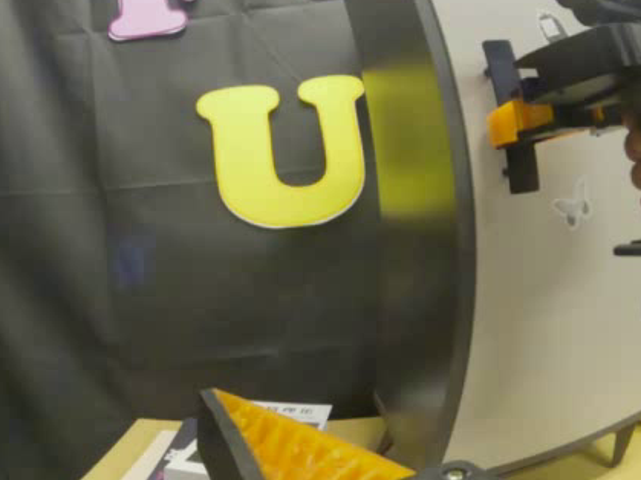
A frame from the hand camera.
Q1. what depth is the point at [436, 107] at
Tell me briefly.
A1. 46.8 centimeters from the camera.

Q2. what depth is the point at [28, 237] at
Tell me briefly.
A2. 86.7 centimeters from the camera.

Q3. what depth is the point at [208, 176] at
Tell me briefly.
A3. 95.6 centimeters from the camera.

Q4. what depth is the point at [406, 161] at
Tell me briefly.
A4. 60.9 centimeters from the camera.

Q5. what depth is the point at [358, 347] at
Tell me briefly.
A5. 102.2 centimeters from the camera.

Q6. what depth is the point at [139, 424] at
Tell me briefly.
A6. 95.3 centimeters from the camera.

